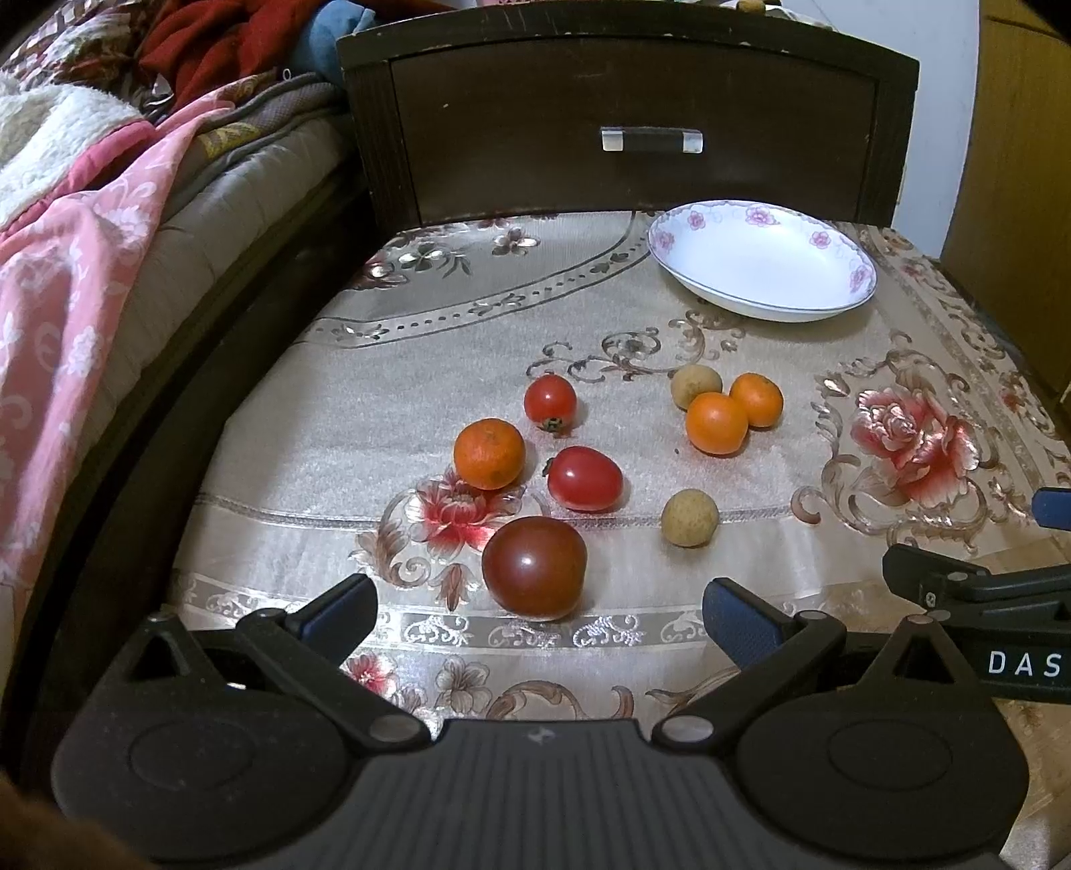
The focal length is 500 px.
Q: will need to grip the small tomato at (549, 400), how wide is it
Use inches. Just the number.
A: 1.1
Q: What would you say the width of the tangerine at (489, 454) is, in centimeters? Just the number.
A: 3.5
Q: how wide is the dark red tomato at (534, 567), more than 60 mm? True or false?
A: False.
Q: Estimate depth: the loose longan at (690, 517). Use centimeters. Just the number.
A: 20.5
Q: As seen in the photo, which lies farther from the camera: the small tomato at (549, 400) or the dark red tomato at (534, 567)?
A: small tomato
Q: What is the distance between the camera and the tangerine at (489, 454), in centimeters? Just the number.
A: 22.7
